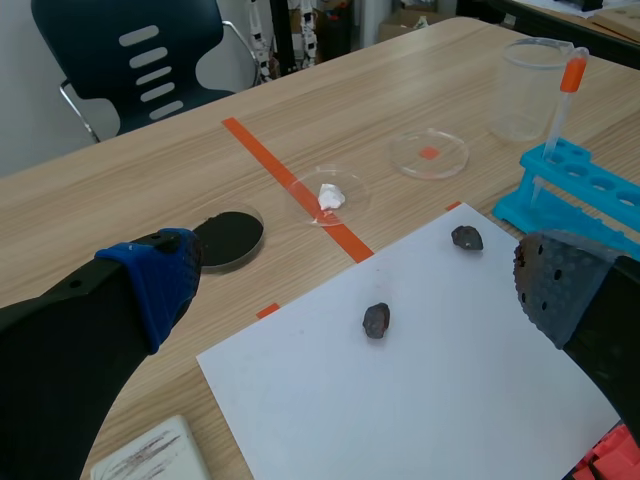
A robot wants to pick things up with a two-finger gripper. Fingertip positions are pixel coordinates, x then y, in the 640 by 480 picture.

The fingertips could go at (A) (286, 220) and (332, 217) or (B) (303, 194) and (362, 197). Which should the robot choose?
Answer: B

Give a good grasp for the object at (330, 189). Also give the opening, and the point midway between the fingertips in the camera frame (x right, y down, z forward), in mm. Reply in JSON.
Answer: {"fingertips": [[309, 201], [353, 198]], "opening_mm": 47, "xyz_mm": [9, -51, 423]}

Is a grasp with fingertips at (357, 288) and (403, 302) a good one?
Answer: No

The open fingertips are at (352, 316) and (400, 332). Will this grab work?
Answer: Yes

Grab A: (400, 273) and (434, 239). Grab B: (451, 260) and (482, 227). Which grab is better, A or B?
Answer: B

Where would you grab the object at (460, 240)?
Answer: [[441, 239], [491, 246]]

